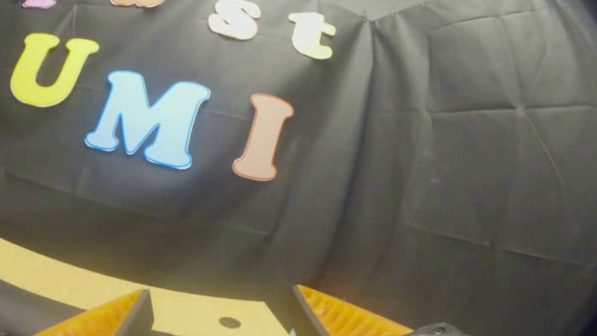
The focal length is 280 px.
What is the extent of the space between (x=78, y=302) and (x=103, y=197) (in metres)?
0.369

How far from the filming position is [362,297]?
0.706 metres

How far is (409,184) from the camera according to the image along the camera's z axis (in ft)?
2.466

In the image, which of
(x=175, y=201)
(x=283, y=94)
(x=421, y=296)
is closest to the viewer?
(x=421, y=296)

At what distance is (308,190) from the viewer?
91.3 cm

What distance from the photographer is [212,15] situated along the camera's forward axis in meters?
0.816

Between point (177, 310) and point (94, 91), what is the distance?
0.740 m

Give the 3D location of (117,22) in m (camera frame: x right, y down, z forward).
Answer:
(-0.576, -0.583, 0.666)

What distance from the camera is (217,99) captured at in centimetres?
79.6

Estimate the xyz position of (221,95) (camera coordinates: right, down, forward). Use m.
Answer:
(-0.230, -0.259, 0.803)

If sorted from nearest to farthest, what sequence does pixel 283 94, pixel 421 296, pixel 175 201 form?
1. pixel 421 296
2. pixel 175 201
3. pixel 283 94

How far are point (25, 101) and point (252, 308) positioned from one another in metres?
1.001

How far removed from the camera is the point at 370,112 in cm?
101.4

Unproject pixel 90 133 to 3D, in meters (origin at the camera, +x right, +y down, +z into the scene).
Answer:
(-0.586, -0.117, 0.614)

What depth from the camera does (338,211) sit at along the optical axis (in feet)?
3.094

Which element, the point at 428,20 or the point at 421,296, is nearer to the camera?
the point at 421,296

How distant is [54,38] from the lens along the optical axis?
0.555m

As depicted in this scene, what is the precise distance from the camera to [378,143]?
92.7cm

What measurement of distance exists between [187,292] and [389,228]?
0.641m

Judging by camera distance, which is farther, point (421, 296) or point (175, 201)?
point (175, 201)

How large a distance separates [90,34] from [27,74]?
0.269m

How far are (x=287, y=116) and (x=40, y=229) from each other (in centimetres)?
89.8

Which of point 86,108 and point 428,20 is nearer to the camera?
point 86,108
